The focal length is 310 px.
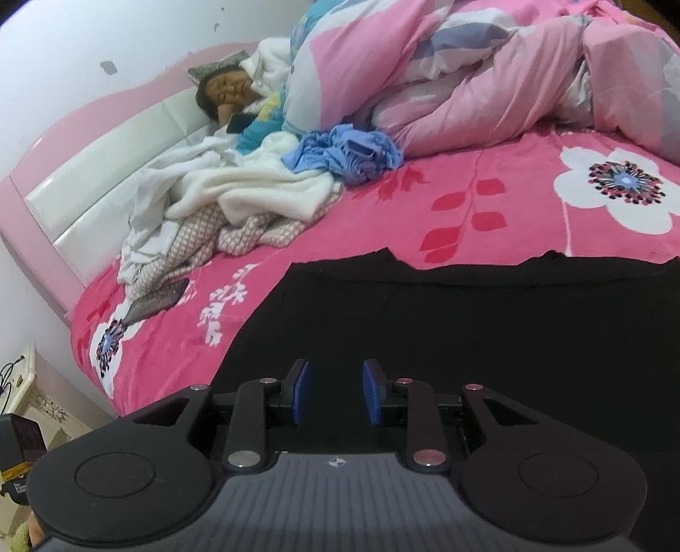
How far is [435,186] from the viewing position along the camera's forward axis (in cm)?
46.6

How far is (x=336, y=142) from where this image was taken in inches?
22.25

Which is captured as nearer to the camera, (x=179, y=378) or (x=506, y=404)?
(x=506, y=404)

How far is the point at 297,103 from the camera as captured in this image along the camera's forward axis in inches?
22.40

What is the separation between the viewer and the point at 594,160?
1.150 feet

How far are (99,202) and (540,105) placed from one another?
1.201 meters

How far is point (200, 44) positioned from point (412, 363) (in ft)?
5.278

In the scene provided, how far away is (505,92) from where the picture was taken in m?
0.420

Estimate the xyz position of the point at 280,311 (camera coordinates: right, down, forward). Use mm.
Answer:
(-63, 21, 351)

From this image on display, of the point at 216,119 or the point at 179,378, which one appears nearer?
the point at 179,378

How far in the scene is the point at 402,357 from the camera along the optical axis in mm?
257

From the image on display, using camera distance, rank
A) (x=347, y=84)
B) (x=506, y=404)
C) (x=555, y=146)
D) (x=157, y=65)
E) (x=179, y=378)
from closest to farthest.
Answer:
1. (x=506, y=404)
2. (x=179, y=378)
3. (x=555, y=146)
4. (x=347, y=84)
5. (x=157, y=65)

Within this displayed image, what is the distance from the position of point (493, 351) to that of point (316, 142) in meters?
0.546

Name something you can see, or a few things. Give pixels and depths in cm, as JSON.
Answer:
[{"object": "pink headboard", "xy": [106, 170], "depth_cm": 80.2}, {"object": "black garment", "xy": [468, 319], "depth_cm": 25.9}, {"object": "pink quilt", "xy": [489, 72], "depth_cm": 43.0}, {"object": "dark phone", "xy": [157, 304], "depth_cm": 51.4}, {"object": "crumpled blue garment", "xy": [349, 153], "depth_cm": 54.5}]

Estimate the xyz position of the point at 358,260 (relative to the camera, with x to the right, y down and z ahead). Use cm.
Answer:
(2.4, -3.7, 37.3)

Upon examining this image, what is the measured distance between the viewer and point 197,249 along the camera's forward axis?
21.78 inches

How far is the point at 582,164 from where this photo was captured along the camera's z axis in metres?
0.357

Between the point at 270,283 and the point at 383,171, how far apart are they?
319 millimetres
